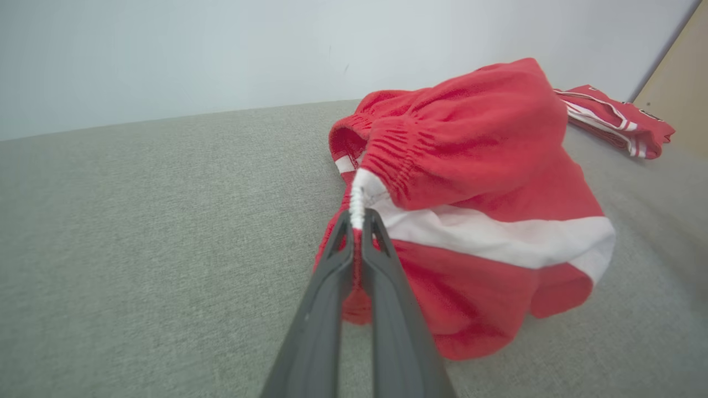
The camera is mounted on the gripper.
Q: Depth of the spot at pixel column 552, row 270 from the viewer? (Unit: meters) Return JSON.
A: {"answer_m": 0.124}
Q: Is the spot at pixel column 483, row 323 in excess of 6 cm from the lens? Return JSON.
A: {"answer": true}
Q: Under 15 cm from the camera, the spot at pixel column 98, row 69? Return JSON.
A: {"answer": false}
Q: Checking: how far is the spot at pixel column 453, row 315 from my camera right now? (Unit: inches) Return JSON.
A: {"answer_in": 4.9}
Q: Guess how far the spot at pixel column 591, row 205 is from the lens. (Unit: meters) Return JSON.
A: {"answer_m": 0.136}
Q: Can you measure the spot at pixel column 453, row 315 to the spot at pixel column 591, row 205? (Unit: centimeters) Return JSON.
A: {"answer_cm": 9.5}
